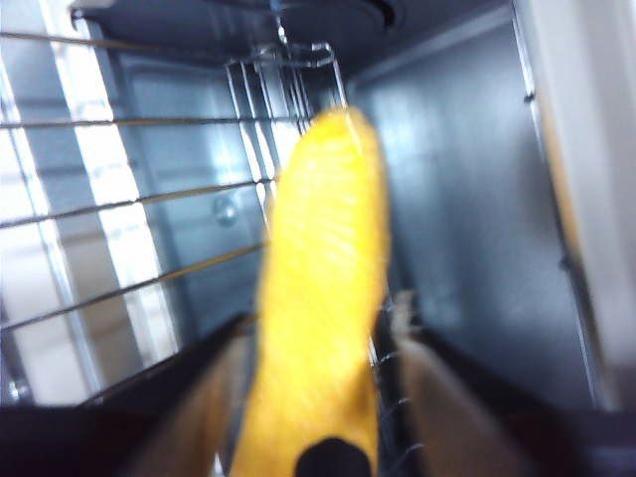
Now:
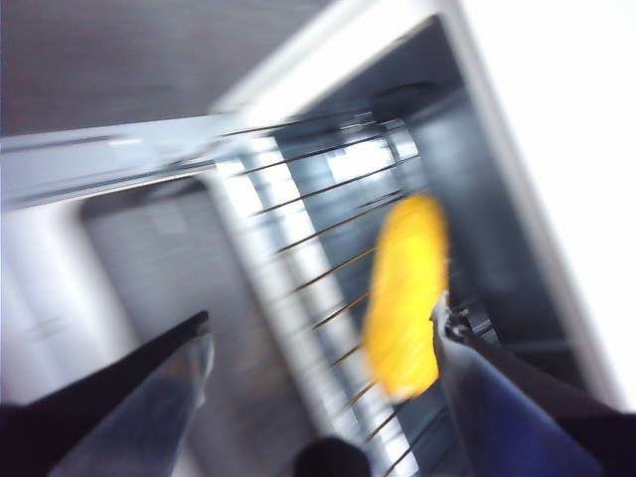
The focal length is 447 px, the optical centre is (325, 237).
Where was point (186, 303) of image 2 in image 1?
out of view
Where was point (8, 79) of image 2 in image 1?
out of view
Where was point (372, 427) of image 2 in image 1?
out of view
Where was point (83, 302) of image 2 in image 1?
out of view
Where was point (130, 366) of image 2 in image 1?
on the gripper
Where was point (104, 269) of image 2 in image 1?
out of view
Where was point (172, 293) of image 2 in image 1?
out of view
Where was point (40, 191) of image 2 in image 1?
out of view
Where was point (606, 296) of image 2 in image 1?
out of view
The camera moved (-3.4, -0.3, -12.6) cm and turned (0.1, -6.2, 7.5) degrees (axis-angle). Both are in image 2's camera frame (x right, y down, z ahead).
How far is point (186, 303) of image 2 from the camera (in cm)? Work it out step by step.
Match in image 1: out of view, so can't triangulate
Depth ≈ 27.5 cm
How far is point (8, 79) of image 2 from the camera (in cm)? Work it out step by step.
Match in image 1: out of view, so can't triangulate
Depth ≈ 23.3 cm
